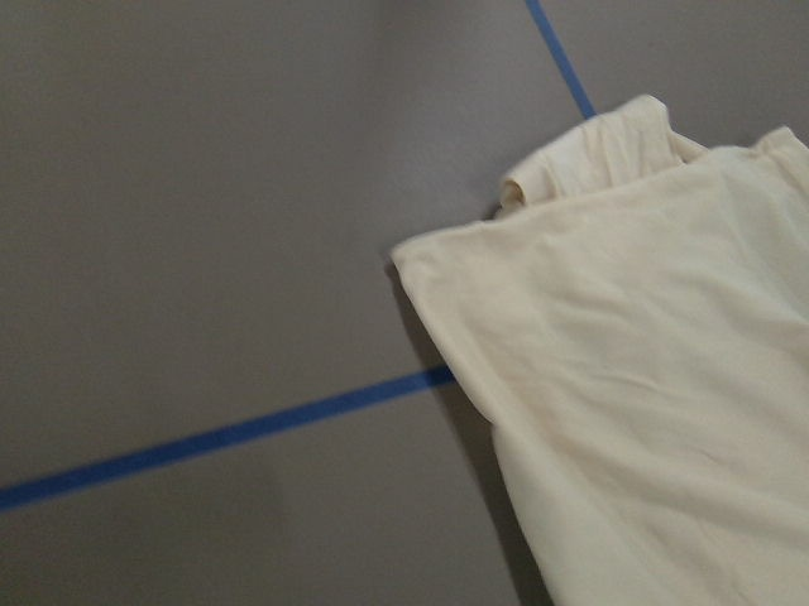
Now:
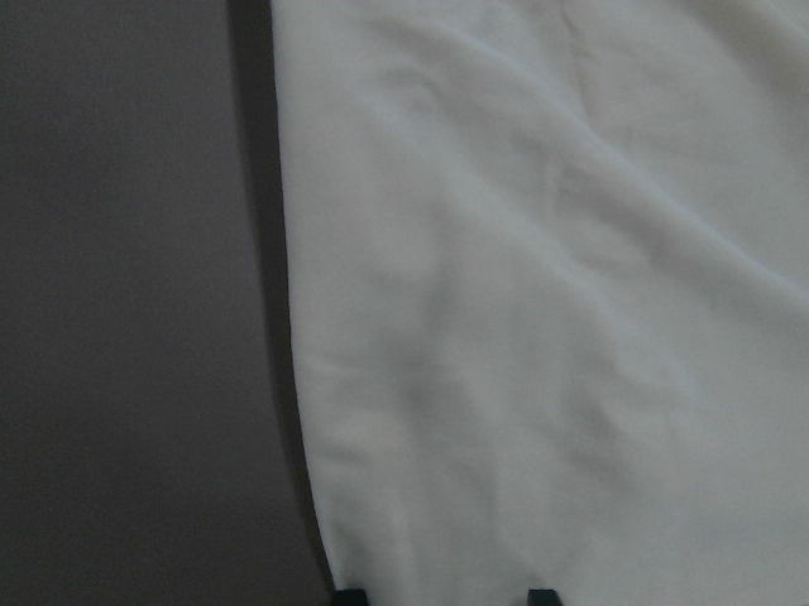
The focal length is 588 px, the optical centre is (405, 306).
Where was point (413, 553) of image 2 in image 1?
out of view
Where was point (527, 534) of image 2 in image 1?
out of view
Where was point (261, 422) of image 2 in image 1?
out of view
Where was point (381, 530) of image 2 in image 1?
out of view
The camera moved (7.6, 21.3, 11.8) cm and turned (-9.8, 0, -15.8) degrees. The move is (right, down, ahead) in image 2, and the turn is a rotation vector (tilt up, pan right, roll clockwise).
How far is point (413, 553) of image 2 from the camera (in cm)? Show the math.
In image 1: out of view, so can't triangulate
Estimated depth ~ 15.3 cm
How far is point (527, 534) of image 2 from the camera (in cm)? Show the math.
In image 1: out of view, so can't triangulate
Estimated depth ~ 15.9 cm
